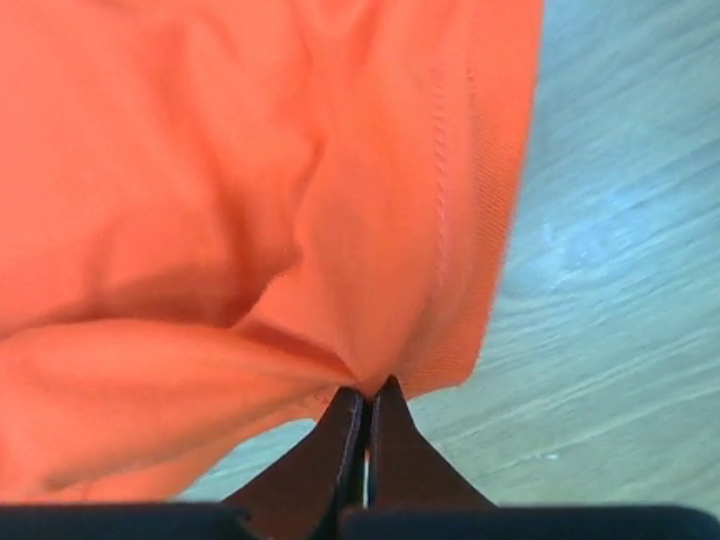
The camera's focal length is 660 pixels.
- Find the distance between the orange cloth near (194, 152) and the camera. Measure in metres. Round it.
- 0.21 metres
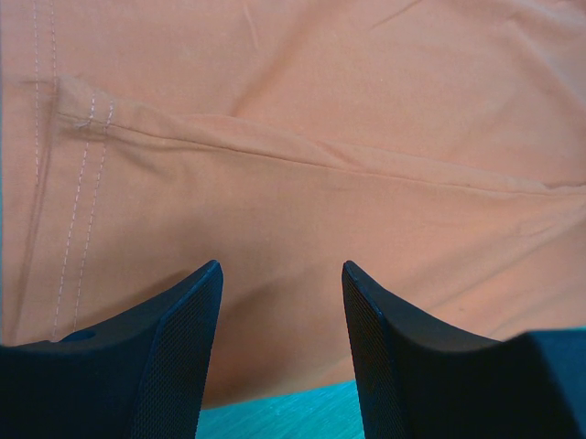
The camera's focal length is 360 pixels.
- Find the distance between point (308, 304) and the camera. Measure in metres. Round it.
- 0.18 metres
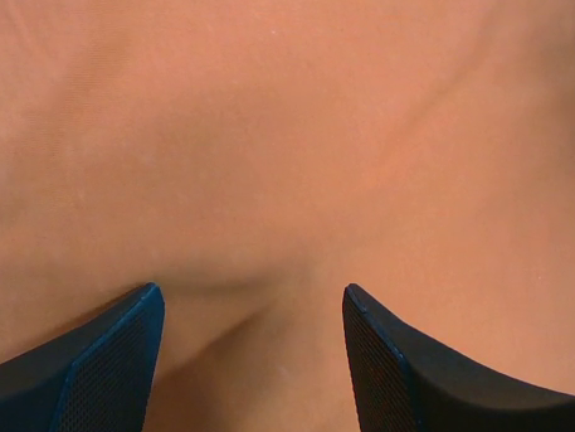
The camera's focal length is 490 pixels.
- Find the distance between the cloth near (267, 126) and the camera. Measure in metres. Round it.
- 0.17 metres
